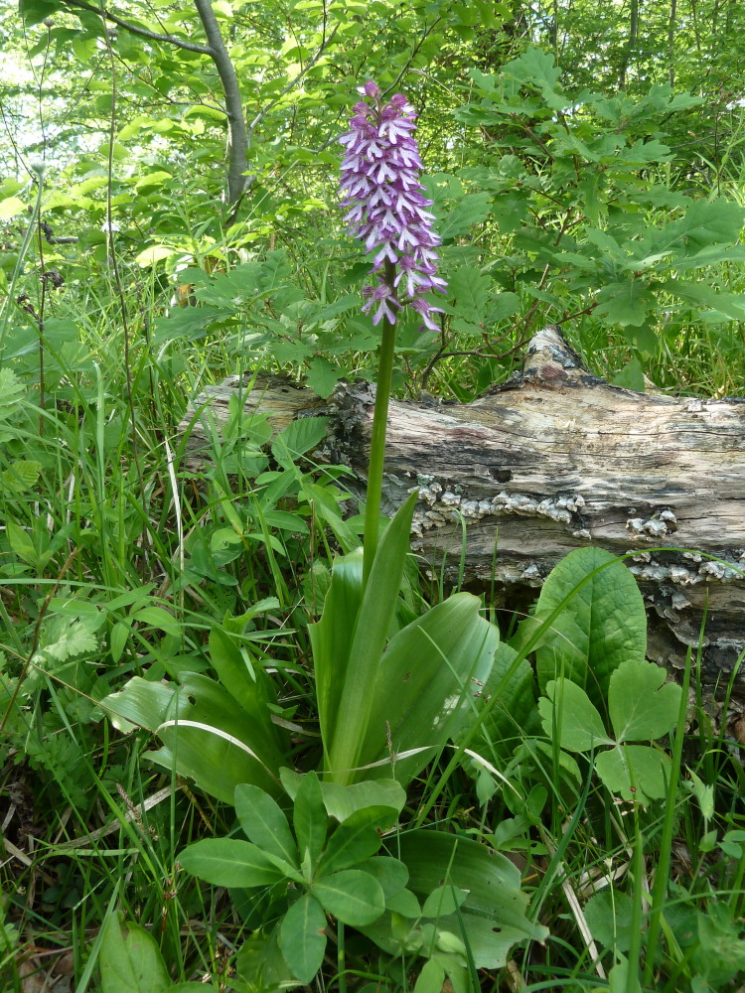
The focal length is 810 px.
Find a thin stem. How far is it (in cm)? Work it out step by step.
Position in the image: (377, 438)
Edges: (366, 584), (392, 265)
Apparent size = √((392 - 366)² + (584 - 265)²) = 320 px
Actual size ≈ 13.4 cm
Distance from the camera = focal length × actual size / apparent size = 810 × 13.4 / 320 = 33.9 cm
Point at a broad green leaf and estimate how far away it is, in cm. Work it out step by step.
Position in the image: (368, 647)
Edges: (336, 780), (413, 493)
Apparent size = √((413 - 336)² + (780 - 493)²) = 297 px
Actual size ≈ 13.0 cm
Distance from the camera = focal length × actual size / apparent size = 810 × 13.0 / 297 = 35.5 cm
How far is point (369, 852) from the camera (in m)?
0.329
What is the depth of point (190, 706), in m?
0.384
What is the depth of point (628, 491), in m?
0.484
